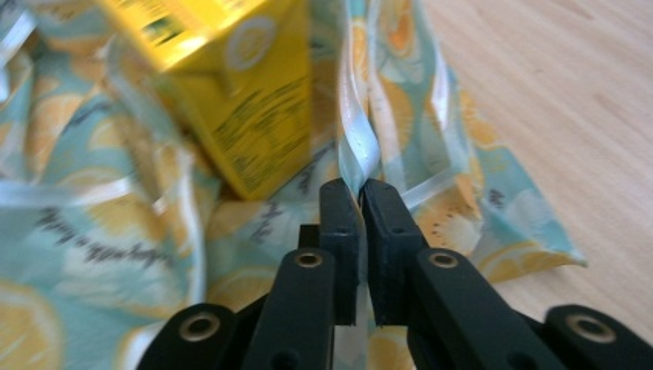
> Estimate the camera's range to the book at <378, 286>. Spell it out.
Can't see any book
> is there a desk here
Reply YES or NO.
YES
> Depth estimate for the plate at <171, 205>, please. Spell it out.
Can't see any plate
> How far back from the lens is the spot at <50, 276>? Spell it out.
One hundred twenty-seven millimetres
